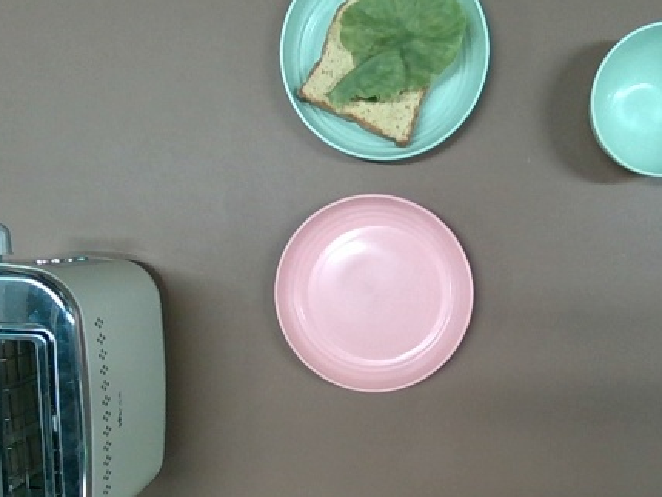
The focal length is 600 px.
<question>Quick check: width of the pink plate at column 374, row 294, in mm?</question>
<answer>202mm or so.</answer>
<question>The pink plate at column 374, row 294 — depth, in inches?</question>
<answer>24.4in from the camera.</answer>
